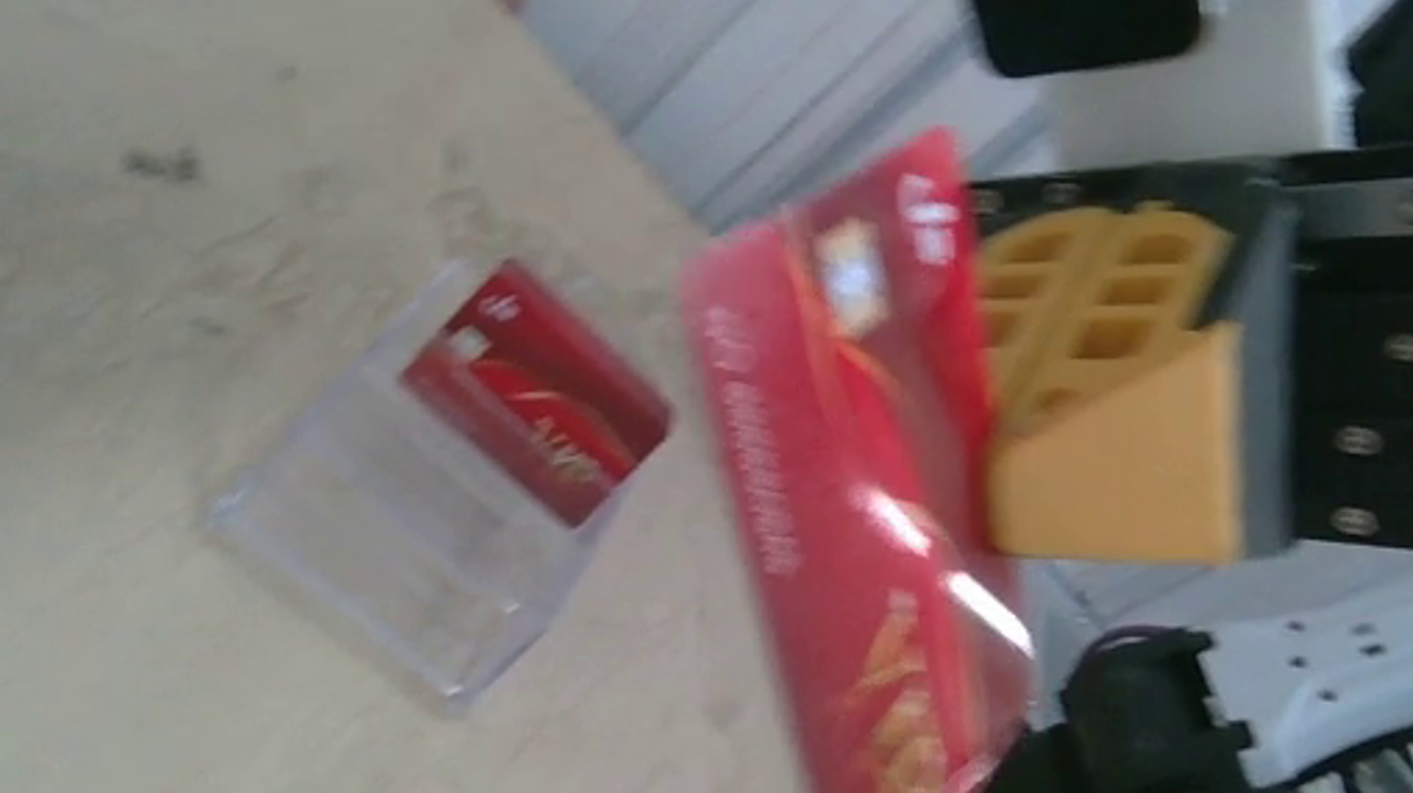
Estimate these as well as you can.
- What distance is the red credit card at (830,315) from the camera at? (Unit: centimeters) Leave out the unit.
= 10.7
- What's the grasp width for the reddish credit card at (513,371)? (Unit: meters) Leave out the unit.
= 0.060
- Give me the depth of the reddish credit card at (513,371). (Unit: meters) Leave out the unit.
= 0.394
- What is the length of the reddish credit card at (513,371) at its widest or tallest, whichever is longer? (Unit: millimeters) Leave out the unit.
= 85
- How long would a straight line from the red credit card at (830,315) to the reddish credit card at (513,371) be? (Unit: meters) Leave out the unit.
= 0.304
